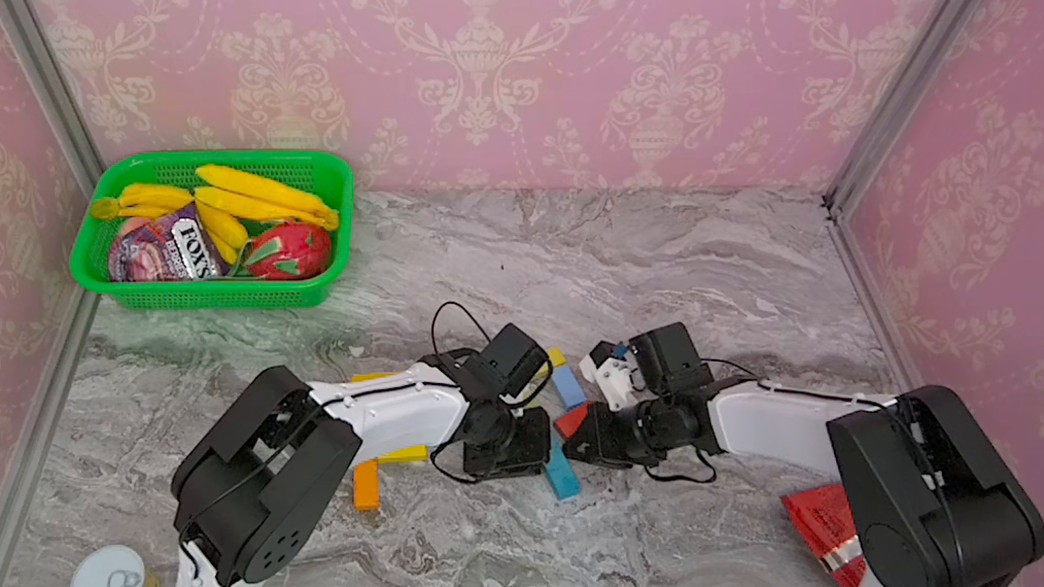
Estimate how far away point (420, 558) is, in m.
0.874
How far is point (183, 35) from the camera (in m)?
1.032
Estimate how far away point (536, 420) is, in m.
0.864
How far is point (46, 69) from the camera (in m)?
1.044
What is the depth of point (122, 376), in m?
1.034
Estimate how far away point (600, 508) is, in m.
0.913
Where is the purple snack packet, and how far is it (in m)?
(175, 245), 1.071 m
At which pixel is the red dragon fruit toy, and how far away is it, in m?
(276, 252), 1.053 m
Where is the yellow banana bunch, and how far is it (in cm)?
(222, 199), 110.4 cm
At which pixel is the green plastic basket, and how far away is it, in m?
(161, 229), 1.072 m
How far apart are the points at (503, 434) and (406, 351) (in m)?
0.269
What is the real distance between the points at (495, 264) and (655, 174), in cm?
31.1
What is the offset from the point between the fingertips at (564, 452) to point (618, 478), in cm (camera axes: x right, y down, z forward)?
6.3, 2.8, -1.5
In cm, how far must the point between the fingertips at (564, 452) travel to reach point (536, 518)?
9.2
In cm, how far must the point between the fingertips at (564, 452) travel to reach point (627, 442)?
12.1
